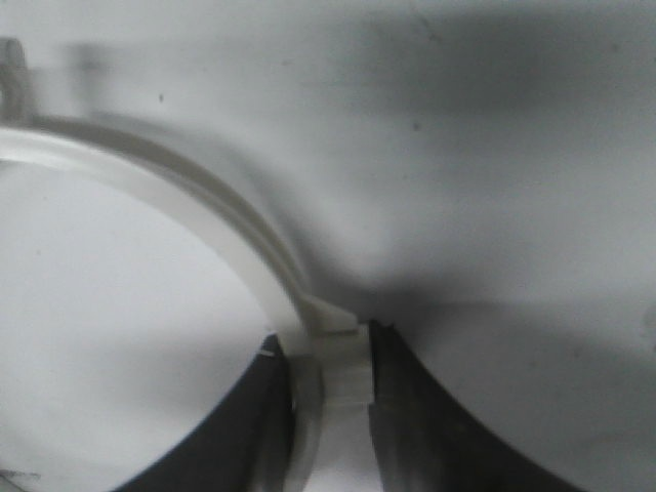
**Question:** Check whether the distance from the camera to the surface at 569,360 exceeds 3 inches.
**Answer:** yes

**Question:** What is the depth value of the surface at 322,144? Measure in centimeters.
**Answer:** approx. 11.7 centimeters

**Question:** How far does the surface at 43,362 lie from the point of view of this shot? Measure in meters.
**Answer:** approx. 0.142 meters

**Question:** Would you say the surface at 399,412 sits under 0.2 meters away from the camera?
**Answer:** yes

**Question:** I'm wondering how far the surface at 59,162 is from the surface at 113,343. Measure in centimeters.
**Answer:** approx. 5.7 centimeters

